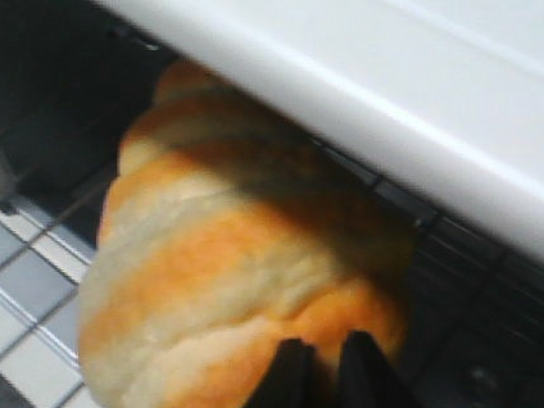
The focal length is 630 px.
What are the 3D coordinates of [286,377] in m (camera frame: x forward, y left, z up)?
(0.096, -0.002, -0.027)

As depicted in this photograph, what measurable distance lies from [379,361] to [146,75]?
0.604ft

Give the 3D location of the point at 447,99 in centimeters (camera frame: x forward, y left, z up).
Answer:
(6.8, -1.9, 1.2)

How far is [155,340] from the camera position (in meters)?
0.12

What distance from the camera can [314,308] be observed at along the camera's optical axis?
0.394 ft

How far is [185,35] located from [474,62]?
0.04 meters

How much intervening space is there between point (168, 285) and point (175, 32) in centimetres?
5.7

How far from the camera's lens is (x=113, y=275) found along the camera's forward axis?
0.447ft

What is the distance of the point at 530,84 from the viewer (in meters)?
0.07

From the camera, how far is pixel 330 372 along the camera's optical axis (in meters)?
0.12

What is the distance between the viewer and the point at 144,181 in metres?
0.15

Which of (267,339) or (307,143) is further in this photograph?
(307,143)

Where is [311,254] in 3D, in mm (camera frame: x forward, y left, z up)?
(124, -8, -10)

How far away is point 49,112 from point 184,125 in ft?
0.35

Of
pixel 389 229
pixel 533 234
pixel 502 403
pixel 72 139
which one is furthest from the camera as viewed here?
pixel 72 139

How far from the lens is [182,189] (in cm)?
14.2

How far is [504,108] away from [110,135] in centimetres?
21.3

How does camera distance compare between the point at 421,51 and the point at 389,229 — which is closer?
the point at 421,51

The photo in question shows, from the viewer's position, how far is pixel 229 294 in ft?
0.40

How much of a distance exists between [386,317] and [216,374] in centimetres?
3.5

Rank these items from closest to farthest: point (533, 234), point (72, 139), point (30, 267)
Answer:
point (533, 234) → point (30, 267) → point (72, 139)

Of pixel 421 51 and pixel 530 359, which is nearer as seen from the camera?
pixel 421 51

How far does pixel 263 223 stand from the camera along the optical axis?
0.13 metres
